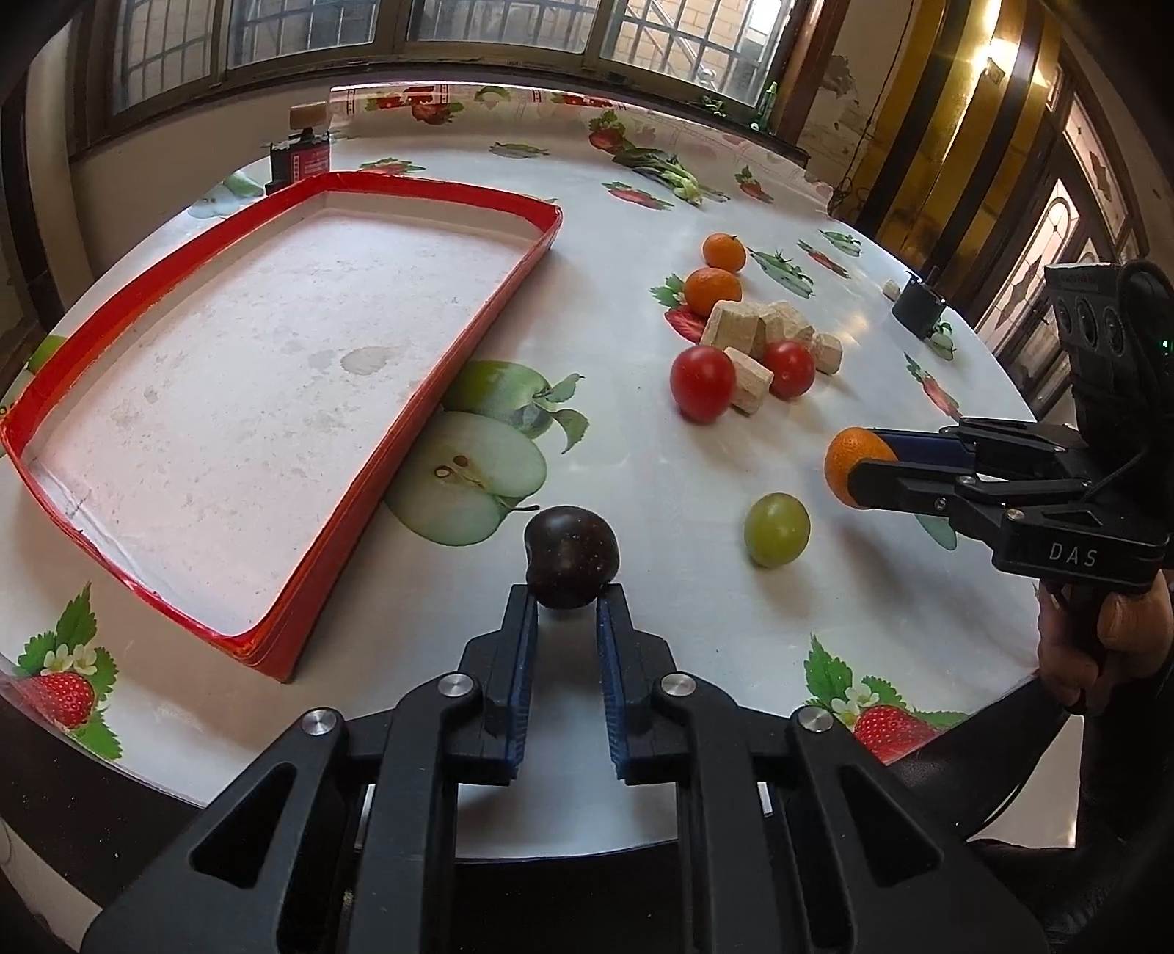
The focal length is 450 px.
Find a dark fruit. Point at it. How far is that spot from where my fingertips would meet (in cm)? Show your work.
Where the fingertips would meet: at (563, 599), depth ≈ 13.1 cm
Dark fruit: at (571, 547), depth ≈ 11.3 cm
Ahead = object depth − fingertip depth = 11.3 − 13.1 = -1.8 cm
Right of the fingertips ≈ 0.2 cm
Down from the fingertips ≈ -1.8 cm
Straight-line distance = √(ahead² + right² + down²) = √((-1.8)² + 0.2² + (-1.8)²) = 2.6 cm
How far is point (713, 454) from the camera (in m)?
0.19
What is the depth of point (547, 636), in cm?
12.6
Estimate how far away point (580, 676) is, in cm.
12.0
